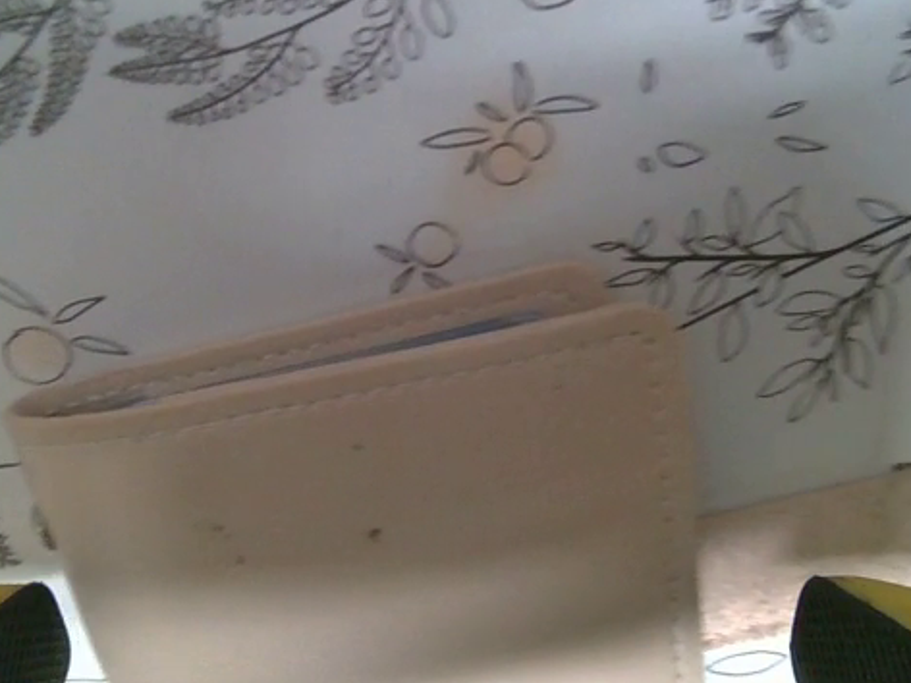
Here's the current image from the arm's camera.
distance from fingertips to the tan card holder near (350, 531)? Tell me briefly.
From the end effector fingertips to the tan card holder near (350, 531) it is 1.6 cm.
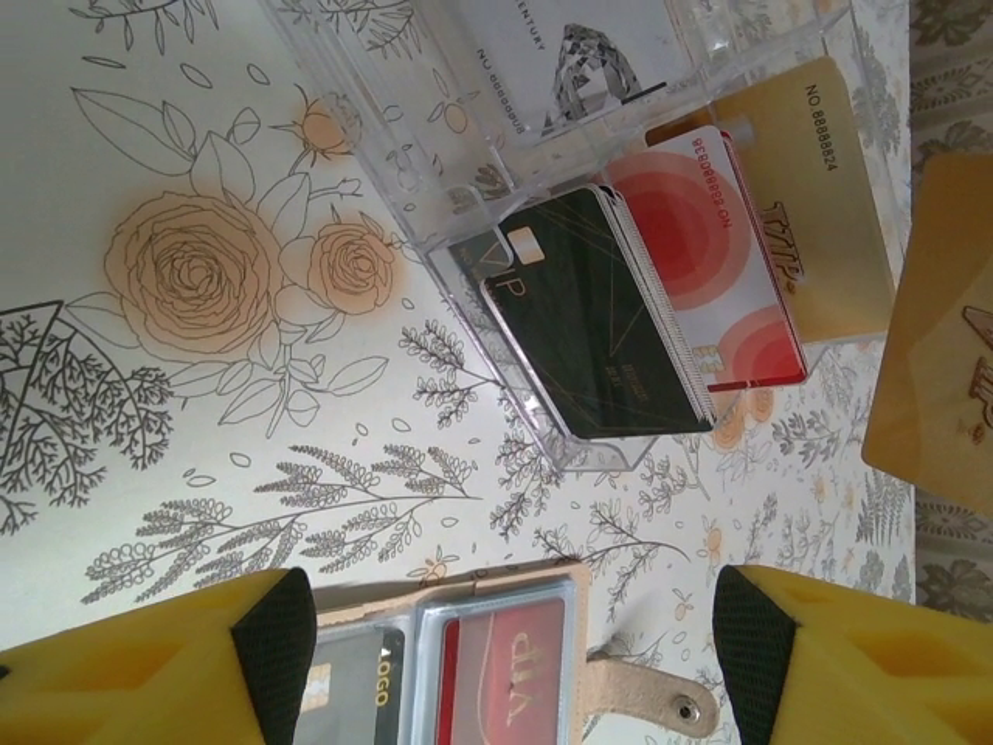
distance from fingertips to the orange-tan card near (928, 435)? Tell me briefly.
From the end effector fingertips to the orange-tan card near (928, 435) it is 12.8 cm.
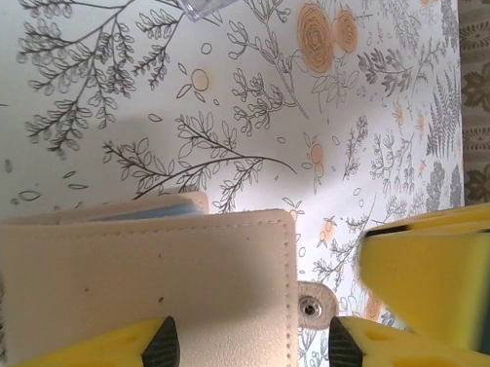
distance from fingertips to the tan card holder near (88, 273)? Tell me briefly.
From the end effector fingertips to the tan card holder near (88, 273) it is 4.5 cm.
